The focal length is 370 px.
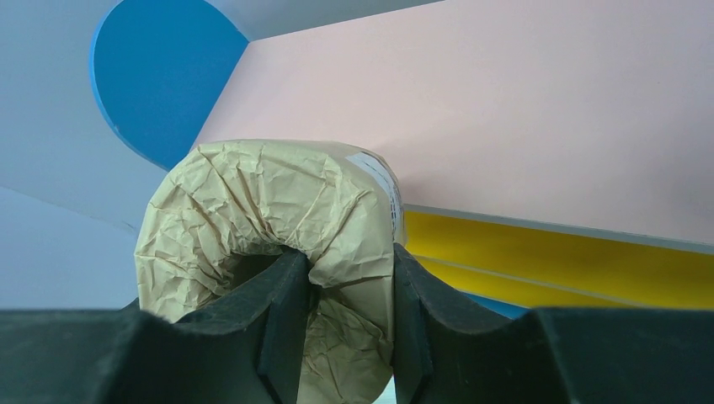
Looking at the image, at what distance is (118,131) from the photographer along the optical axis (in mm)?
364

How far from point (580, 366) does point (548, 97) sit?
0.241 meters

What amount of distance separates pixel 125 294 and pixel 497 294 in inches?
33.65

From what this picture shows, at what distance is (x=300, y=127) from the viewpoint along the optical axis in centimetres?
34.2

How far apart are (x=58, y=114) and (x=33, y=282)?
0.367 m

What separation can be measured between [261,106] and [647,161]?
33.4 centimetres

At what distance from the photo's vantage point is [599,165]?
19.9 centimetres

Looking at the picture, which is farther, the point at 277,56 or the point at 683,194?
the point at 277,56

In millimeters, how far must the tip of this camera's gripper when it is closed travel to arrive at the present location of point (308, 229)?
35

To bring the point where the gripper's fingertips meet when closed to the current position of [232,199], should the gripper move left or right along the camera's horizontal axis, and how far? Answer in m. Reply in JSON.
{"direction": "left", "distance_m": 0.037}

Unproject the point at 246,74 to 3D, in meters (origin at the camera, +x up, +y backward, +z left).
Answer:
(0.154, -0.440, 0.130)

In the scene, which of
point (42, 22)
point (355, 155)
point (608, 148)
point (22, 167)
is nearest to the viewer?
point (355, 155)

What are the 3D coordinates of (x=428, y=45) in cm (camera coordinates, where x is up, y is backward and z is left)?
(13.1, -30.6, -6.2)

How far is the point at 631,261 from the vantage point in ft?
0.914

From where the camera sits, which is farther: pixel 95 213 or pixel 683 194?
pixel 95 213

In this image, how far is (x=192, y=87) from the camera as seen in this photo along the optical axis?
41.9 centimetres

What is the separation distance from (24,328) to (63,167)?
0.856m

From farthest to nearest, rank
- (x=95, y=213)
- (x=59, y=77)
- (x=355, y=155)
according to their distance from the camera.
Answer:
(x=95, y=213), (x=59, y=77), (x=355, y=155)

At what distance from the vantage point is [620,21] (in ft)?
0.754

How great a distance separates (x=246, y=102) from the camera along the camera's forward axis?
0.411 m

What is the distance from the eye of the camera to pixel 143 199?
2.673 feet

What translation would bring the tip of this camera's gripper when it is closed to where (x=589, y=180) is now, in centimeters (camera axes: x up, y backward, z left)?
(3.0, -4.8, -13.2)

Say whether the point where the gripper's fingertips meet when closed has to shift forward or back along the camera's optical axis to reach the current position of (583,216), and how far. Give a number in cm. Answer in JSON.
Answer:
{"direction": "forward", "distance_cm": 4.2}

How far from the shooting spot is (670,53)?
20.6 centimetres

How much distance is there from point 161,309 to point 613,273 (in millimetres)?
312

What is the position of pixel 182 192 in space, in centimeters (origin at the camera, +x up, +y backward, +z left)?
(0.3, -12.3, 5.8)

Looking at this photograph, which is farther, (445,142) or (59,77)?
(59,77)
